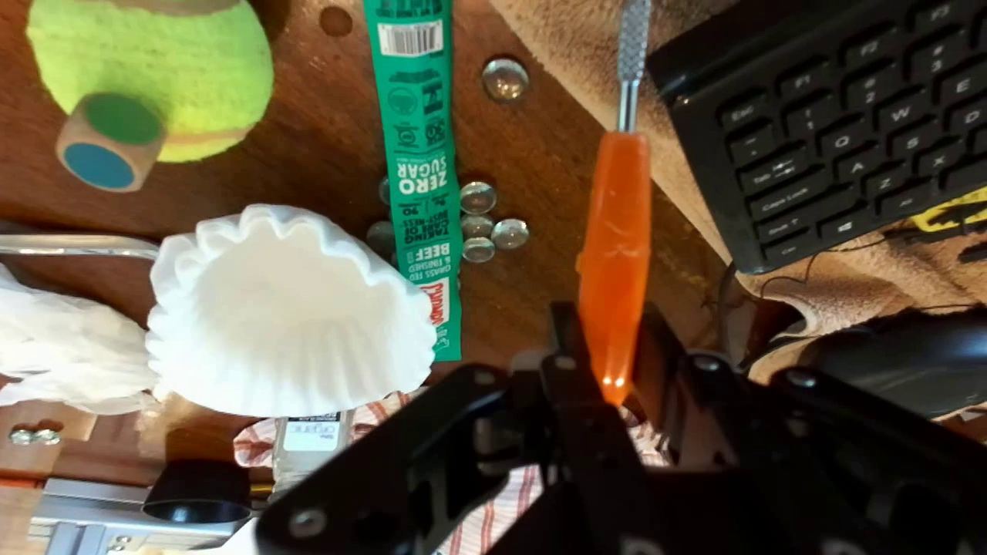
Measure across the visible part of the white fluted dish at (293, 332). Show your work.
Physical size ≈ 11.9 cm
Opposite edges: (151, 311), (429, 311)
Apparent size = 429 − 151 = 278 px
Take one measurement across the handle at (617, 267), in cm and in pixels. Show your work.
Physical size ≈ 1.9 cm
Opposite edges: (577, 262), (647, 272)
Apparent size = √((647 − 577)² + (272 − 262)²) = 71 px
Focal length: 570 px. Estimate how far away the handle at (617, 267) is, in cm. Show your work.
Depth = focal length × physical size ÷ apparent size = 570 × 1.9 ÷ 71 = 15.3 cm
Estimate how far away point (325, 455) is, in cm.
32.8
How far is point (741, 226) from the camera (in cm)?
23.3
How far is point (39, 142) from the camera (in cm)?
23.8
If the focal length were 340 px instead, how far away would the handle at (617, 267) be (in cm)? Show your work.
Depth = focal length × physical size ÷ apparent size = 340 × 1.9 ÷ 71 = 9.1 cm
